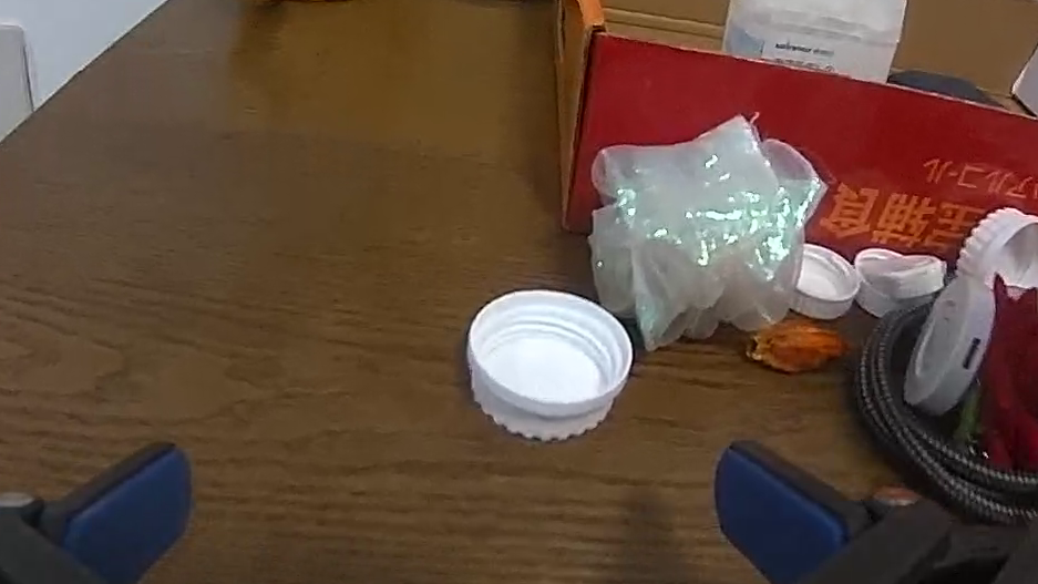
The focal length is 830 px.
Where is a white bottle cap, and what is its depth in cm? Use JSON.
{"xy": [548, 366], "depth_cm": 20.4}
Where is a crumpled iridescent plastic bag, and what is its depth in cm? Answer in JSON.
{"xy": [701, 238], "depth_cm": 19.9}
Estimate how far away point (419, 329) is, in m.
0.233
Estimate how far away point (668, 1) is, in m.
0.447
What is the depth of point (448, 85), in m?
0.367
